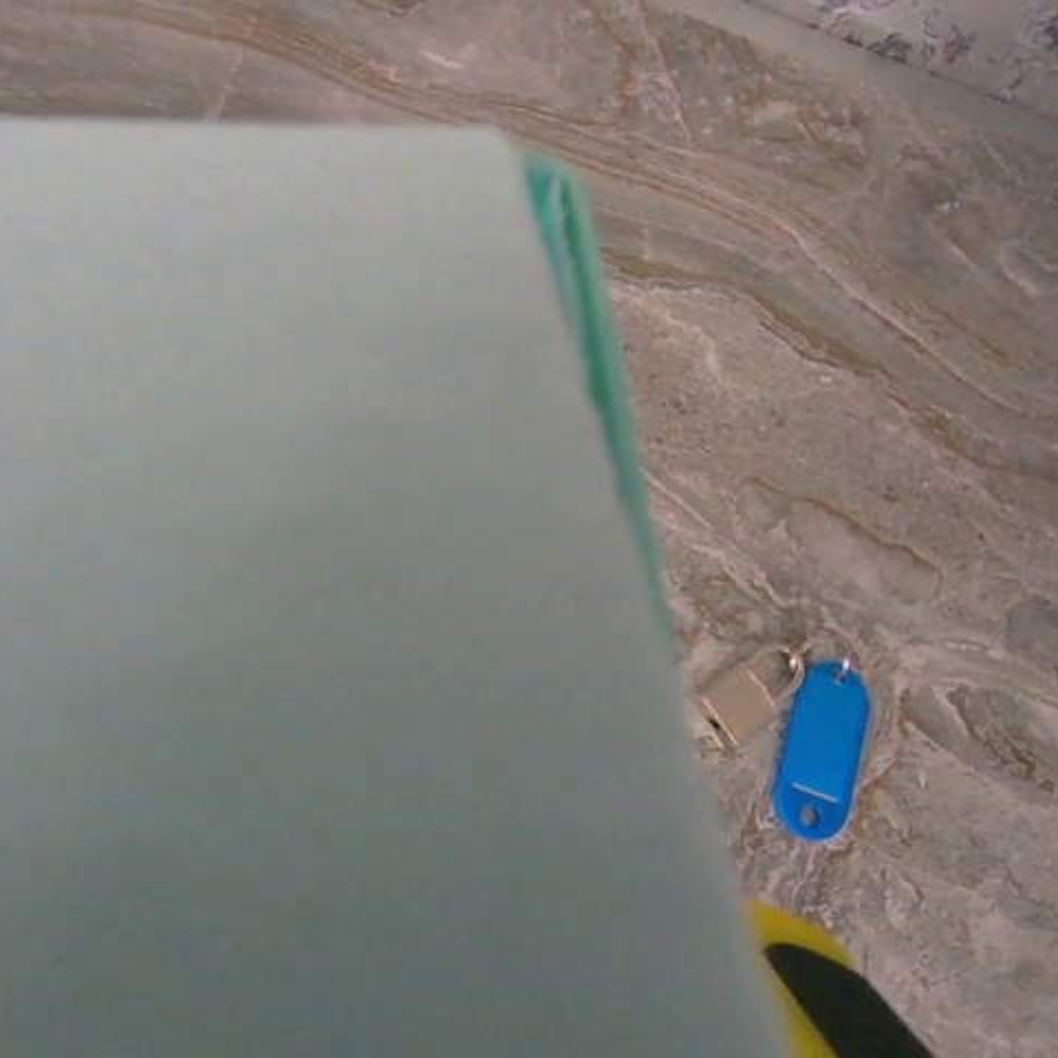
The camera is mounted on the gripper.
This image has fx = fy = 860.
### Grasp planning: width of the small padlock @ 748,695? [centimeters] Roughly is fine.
I'd say 2 centimeters.

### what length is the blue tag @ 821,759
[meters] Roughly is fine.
I make the blue tag @ 821,759 about 0.05 meters.

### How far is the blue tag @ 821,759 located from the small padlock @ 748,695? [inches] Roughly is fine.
Just about 1 inch.

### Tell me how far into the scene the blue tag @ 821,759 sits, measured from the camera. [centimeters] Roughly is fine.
Estimated at 23 centimeters.

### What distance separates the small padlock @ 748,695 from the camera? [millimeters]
That's 236 millimeters.

